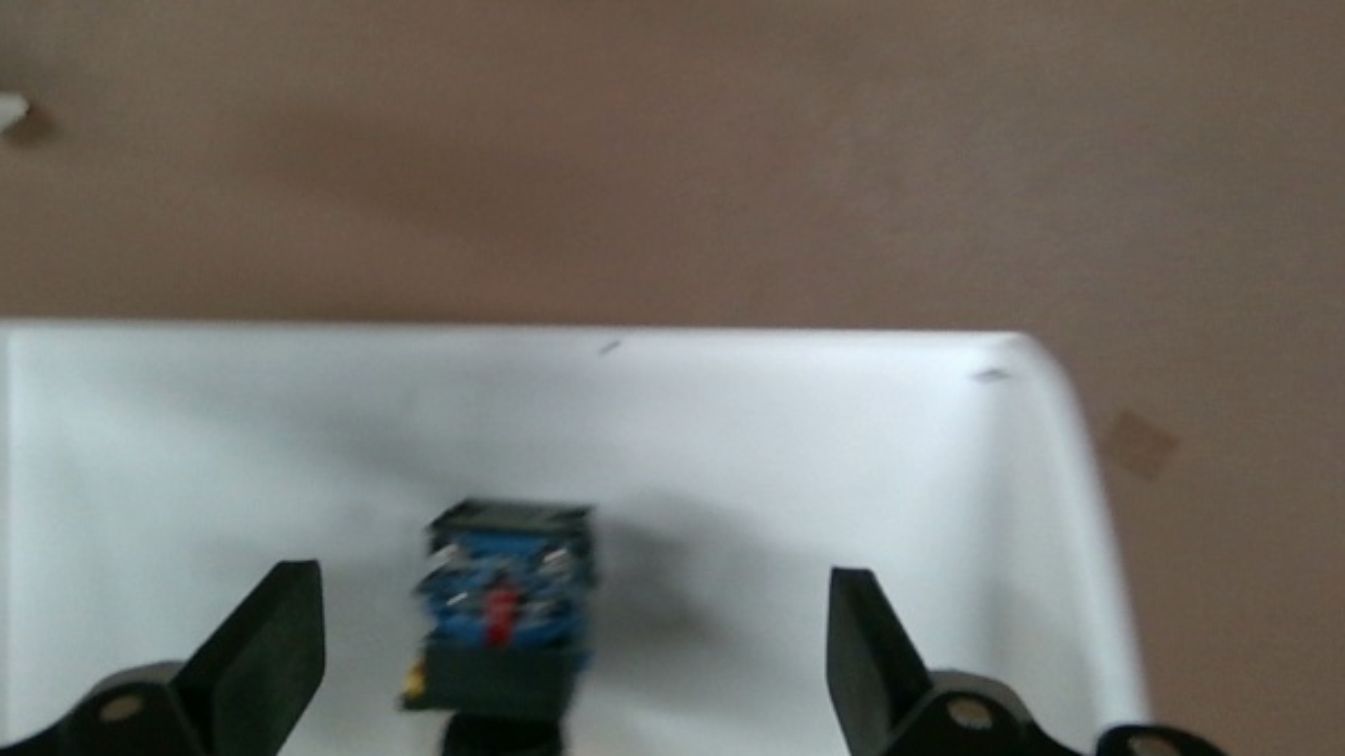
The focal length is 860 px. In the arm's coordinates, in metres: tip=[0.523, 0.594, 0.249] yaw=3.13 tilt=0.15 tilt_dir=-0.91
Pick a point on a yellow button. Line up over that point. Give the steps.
Yellow button: at (414, 681)
Spot straight below the gripper: (602, 536)
Error right in the picture: about -0.041 m
Error up in the picture: about -0.030 m
Picture right, in the arm's axes = (cos(yaw), sin(yaw)) = (cos(3.13), sin(3.13)) = (-1.000, 0.012)
Picture up, in the arm's axes = (-sin(yaw), cos(yaw)) = (-0.012, -1.000)
Move = error right * picture right + error up * picture up = -0.041 * (-1.000, 0.012) + (-0.030) * (-0.012, -1.000) = (0.041, 0.030) m
Goal = tip + move = (0.523, 0.594) + (0.041, 0.030) = (0.564, 0.624) m
Length of the move = sqrt(0.041^2 + 0.030^2) = 0.051 m
Lined up to begin with (within 0.02 m)? 0.051 >= 0.02, so no
